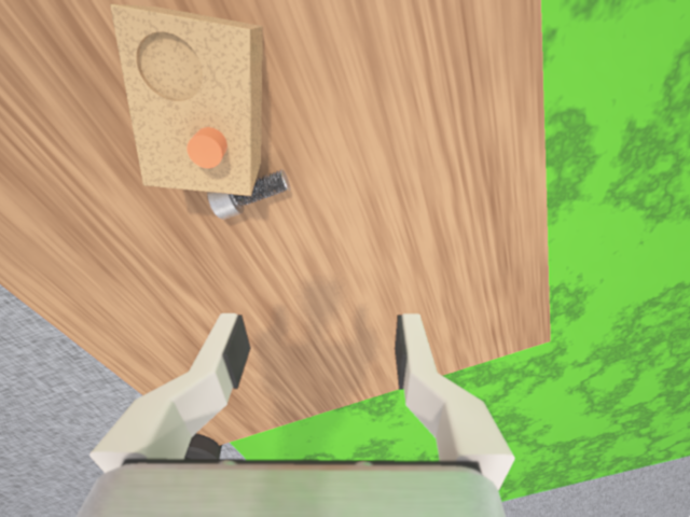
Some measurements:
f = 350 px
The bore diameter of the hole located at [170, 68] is 2.9 centimetres.
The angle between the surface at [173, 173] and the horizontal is 0°.
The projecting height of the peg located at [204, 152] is 1.5 centimetres.
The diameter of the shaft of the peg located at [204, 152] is 1.6 centimetres.
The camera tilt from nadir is 35°.
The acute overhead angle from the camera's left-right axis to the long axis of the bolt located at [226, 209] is 18°.
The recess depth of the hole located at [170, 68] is 0.4 centimetres.
